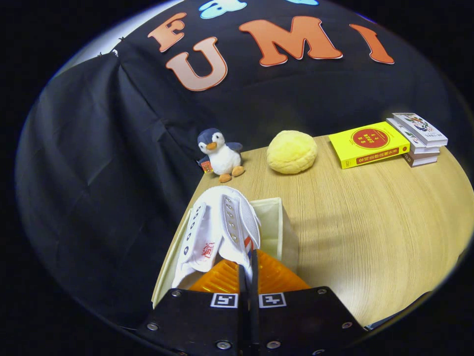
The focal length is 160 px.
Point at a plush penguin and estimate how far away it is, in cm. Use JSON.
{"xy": [220, 154], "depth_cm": 56.8}
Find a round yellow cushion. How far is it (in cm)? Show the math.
Pixel: (292, 152)
Endpoints: (266, 152), (317, 152)
Size in the image = 317 - 266 = 51 px
Physical size: about 15.3 cm
Depth = focal length * physical size / size in the image = 160 * 15.3 / 51 = 48.0 cm
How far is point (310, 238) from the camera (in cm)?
32.7
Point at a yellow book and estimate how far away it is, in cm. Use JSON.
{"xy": [369, 143], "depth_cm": 38.8}
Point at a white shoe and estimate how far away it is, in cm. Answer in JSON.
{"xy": [218, 230], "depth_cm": 13.6}
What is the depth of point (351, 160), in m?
0.399
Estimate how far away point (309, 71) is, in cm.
45.1
